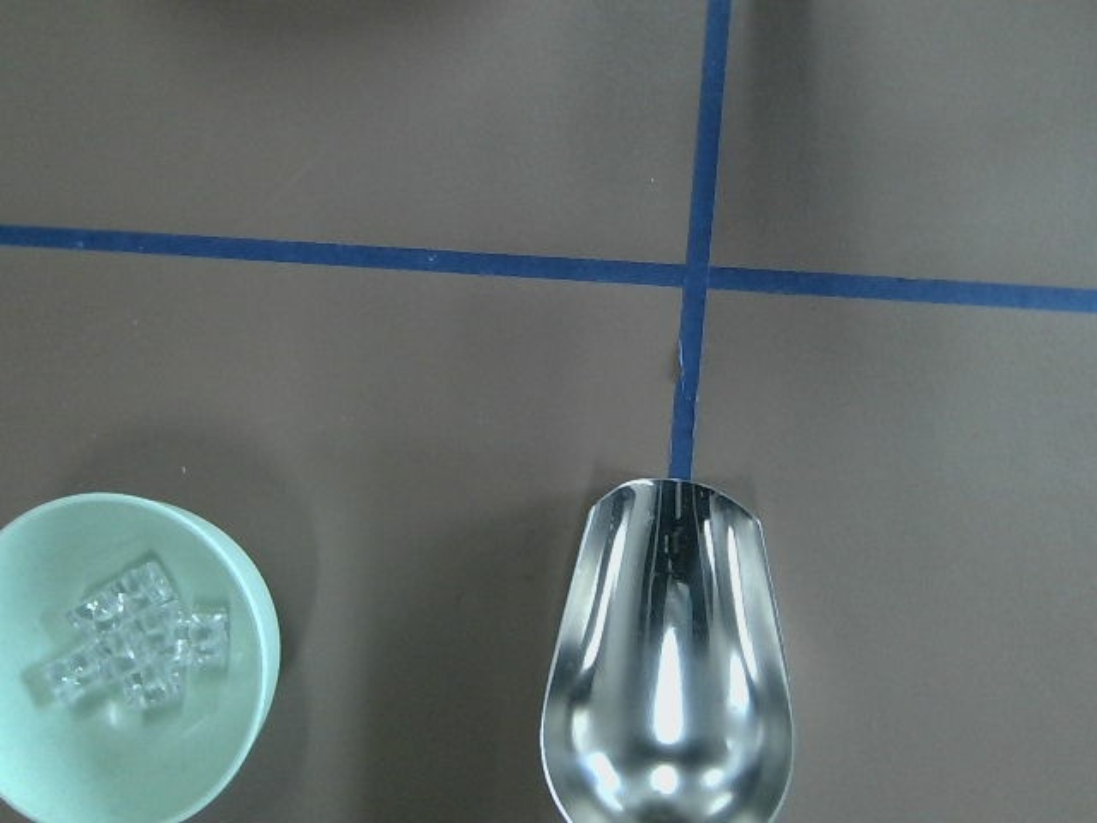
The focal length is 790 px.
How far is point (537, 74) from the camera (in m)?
0.356
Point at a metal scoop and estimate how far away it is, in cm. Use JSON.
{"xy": [669, 710], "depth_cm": 31.4}
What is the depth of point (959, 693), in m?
0.335
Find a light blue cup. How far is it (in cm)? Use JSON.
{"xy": [100, 762], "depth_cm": 35.0}
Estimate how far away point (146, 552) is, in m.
0.351
